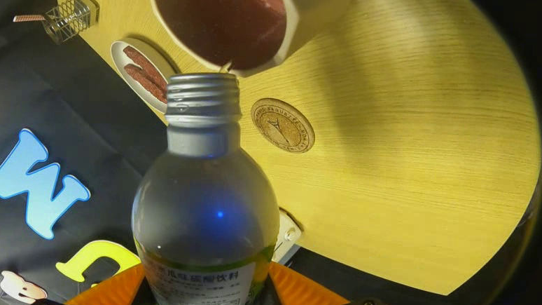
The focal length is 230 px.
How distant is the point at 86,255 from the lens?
0.508 metres

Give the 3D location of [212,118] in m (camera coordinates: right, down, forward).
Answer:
(-0.020, -0.014, 0.076)

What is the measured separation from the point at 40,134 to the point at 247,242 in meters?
0.781

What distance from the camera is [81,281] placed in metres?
0.483

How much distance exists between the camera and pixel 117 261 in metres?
0.570

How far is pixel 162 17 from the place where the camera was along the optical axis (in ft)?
0.351

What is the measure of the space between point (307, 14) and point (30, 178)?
835mm

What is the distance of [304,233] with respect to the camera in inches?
24.26

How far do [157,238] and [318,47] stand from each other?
214 millimetres

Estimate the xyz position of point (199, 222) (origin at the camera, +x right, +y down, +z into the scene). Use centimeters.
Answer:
(-2.3, 2.7, 7.0)

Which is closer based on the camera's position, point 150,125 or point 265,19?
point 265,19

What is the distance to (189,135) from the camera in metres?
0.076

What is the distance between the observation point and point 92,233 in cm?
53.0

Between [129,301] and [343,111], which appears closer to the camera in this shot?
[129,301]

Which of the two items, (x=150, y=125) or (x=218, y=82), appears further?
(x=150, y=125)

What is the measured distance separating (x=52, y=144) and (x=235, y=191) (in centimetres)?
74.9

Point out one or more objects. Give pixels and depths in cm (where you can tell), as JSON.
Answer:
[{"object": "small wire basket", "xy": [71, 18]}, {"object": "round coaster", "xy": [283, 125], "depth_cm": 31.7}, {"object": "cup", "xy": [244, 1]}, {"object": "small plate", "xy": [139, 73], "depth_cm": 35.9}, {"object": "table", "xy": [418, 191]}, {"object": "bottle", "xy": [205, 219], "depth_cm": 7.0}]

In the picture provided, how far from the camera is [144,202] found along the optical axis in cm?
7.3
